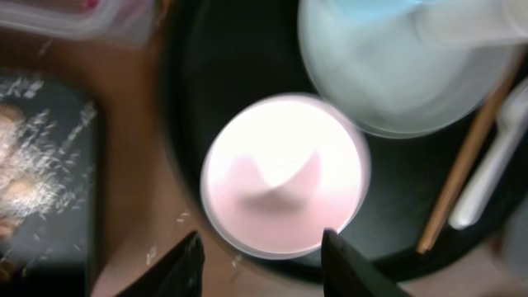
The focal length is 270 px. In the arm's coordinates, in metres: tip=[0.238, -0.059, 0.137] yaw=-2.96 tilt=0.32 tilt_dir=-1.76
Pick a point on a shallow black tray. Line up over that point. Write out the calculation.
Shallow black tray: pixel (232, 63)
Spot straight below the gripper: (244, 164)
Gap right in the picture ≈ -0.009 m
Gap up in the picture ≈ 0.084 m
Picture right, in the arm's axes = (cos(yaw), sin(yaw)) = (cos(-2.96), sin(-2.96)) = (-0.984, -0.181)
Picture up, in the arm's axes = (-sin(yaw), cos(yaw)) = (0.181, -0.984)
Move = gap right × picture right + gap up × picture up = -0.009 × (-0.984, -0.181) + 0.084 × (0.181, -0.984) = (0.024, -0.081) m
Goal = tip + move = (0.238, -0.059) + (0.024, -0.081) = (0.262, -0.140) m
Distance to move = √(0.024² + (-0.081)²) = 0.084 m
Lined up to begin with (within 0.02 m)? 0.084 ≥ 0.02, so no
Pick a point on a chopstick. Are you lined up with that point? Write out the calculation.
Chopstick: pixel (483, 122)
Spot straight below the gripper: (244, 164)
Gap right in the picture ≈ 0.229 m
Gap up in the picture ≈ 0.037 m
Picture right, in the arm's axes = (cos(yaw), sin(yaw)) = (cos(-2.96), sin(-2.96)) = (-0.984, -0.181)
Picture up, in the arm's axes = (-sin(yaw), cos(yaw)) = (0.181, -0.984)
Move = gap right × picture right + gap up × picture up = 0.229 × (-0.984, -0.181) + 0.037 × (0.181, -0.984) = (-0.219, -0.078) m
Goal = tip + move = (0.238, -0.059) + (-0.219, -0.078) = (0.019, -0.137) m
Distance to move = √((-0.219)² + (-0.078)²) = 0.232 m
Lined up (within 0.02 m)? 0.232 ≥ 0.02, so no
